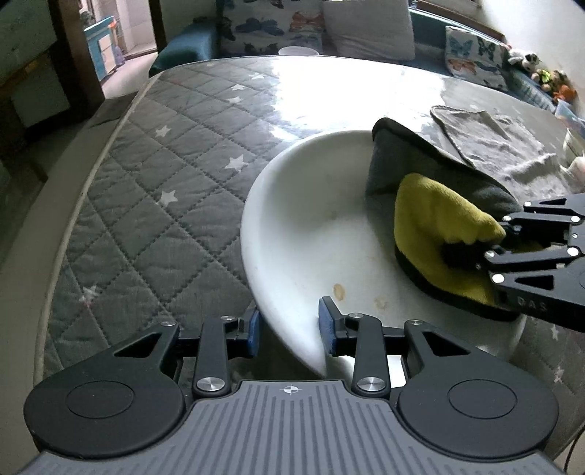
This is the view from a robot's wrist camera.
- please estimate depth for the white bowl near (310,225)
(in millimeters) Leave out the unit.
= 182
- Please give distance of the spot at (205,349) from the white bowl near (310,225). (in millimeters) Leave out the unit.
= 122
- Can you see whether the spot at (261,267) or the spot at (205,349) is farther from the camera?
= spot at (261,267)
- 40 mm — is the spot at (255,404) closer than that to the camera?
= Nope
- What's the camera's distance to the spot at (169,79)? (in millimeters) Leave out the unit.
= 390
- Measure the spot at (255,404) to the spot at (169,79), straight line. (in millimeters) Leave out the unit.
= 513
- How far does the camera sit from the spot at (202,272)? (in millimeters) Leave out the unit.
= 194
